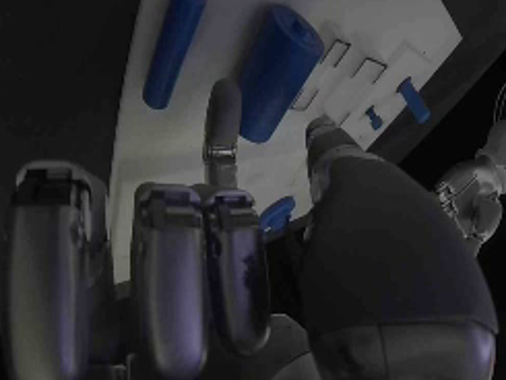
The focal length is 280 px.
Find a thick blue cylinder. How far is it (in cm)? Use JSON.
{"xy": [286, 48], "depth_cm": 13.0}
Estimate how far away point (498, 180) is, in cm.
35.3
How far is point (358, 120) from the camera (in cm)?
30.7
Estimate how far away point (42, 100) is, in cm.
10.7
